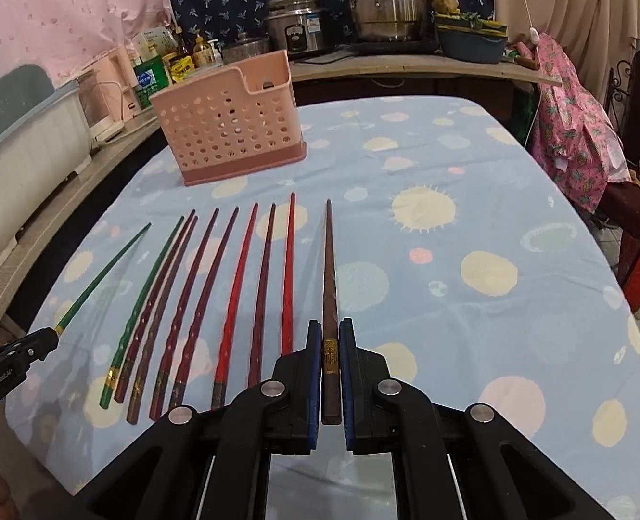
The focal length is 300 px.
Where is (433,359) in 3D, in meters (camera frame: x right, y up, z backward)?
(0.070, -0.062, -0.169)

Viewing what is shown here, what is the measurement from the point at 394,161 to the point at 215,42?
50.16 inches

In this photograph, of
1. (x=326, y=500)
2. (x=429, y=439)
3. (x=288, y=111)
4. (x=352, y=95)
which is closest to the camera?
(x=429, y=439)

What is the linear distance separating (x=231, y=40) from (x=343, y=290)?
144.0 centimetres

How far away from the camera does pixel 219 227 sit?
12.11 inches

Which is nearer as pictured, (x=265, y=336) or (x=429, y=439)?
(x=429, y=439)

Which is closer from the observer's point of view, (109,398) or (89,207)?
(109,398)

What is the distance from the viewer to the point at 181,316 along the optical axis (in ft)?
0.754

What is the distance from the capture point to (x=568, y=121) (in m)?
0.610

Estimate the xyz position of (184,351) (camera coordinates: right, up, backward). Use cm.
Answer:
(-10.4, -7.0, -20.5)

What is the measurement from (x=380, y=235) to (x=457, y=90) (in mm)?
773

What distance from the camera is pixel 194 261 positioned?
0.273 m

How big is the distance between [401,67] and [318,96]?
0.865 feet

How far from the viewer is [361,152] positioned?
361mm

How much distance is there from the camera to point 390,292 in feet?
0.694

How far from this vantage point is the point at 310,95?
30.87 inches

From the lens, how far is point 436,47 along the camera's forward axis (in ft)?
2.402

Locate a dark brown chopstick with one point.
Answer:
(329, 271)
